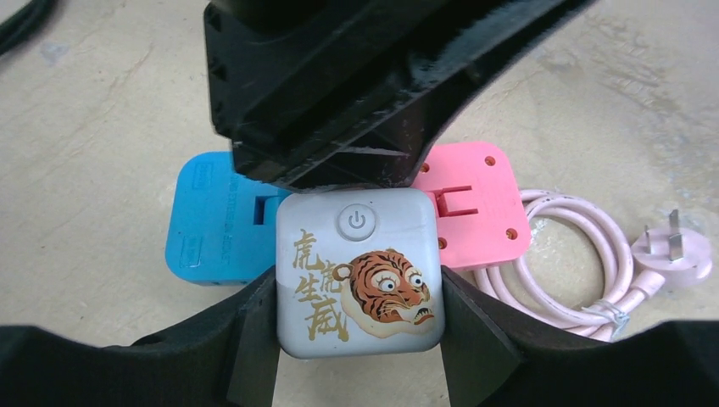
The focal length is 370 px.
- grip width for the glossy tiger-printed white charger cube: 5cm
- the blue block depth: 17cm
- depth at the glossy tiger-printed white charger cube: 12cm
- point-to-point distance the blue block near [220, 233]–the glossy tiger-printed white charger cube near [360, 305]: 8cm
